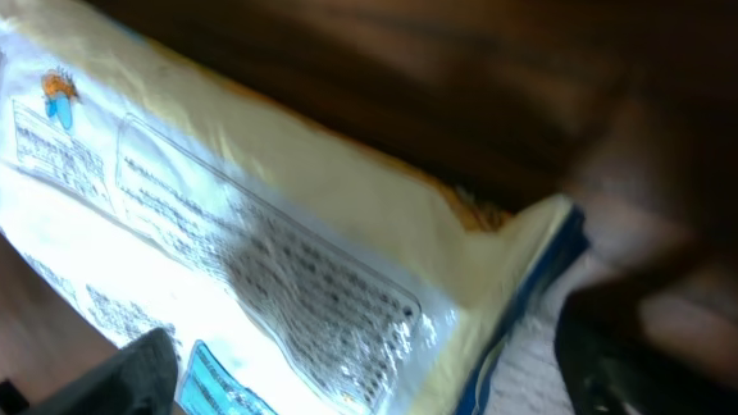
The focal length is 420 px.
closest to lens, point (x=72, y=177) or point (x=701, y=315) = point (x=701, y=315)
more remote of point (x=315, y=388) and point (x=36, y=227) = point (x=36, y=227)
depth at point (x=669, y=246) (cm) = 8
distance camera to point (x=227, y=199) (cm) = 9
camera-to-point (x=205, y=64) distance (cm) = 13
point (x=315, y=388) to point (x=701, y=315) dist (cm) = 8
